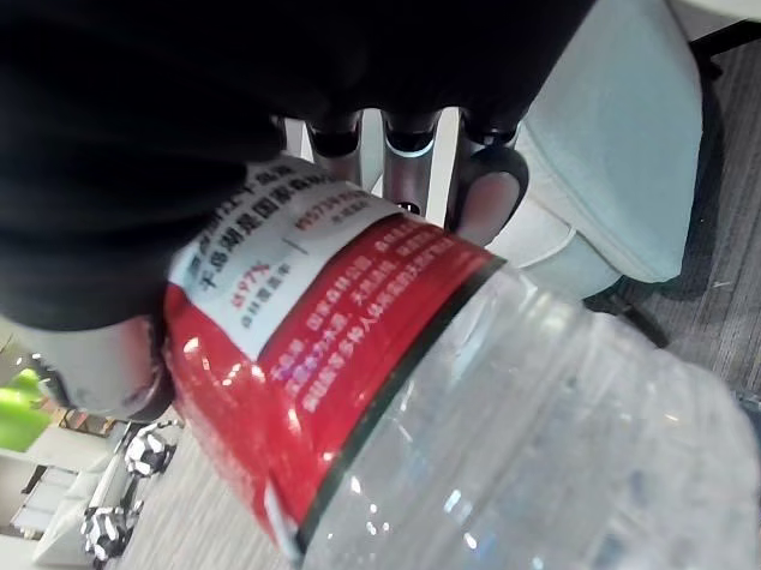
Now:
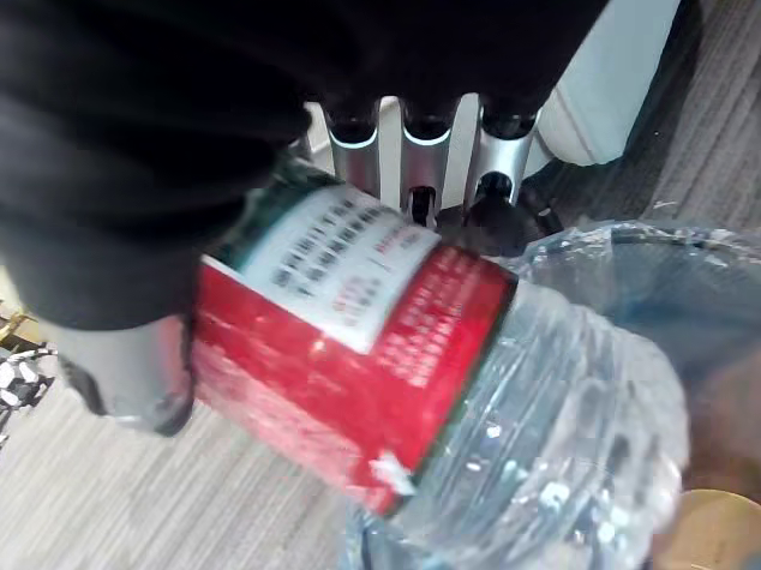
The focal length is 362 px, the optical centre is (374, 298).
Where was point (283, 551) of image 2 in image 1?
out of view
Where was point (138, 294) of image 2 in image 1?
on the gripper
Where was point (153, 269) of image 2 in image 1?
on the gripper
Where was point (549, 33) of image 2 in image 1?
on the gripper
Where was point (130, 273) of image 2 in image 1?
on the gripper
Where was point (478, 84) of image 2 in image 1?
on the gripper
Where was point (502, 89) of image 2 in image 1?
on the gripper
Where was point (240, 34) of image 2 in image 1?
on the gripper
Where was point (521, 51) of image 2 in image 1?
on the gripper
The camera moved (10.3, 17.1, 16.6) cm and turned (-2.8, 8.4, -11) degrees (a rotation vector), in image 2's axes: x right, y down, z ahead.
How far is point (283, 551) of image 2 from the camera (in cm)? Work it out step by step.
In image 1: out of view, so can't triangulate
Depth by eye ≈ 62.9 cm
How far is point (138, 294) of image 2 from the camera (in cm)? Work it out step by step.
In image 1: it moves with the camera, so can't triangulate
Depth by eye ≈ 5.8 cm
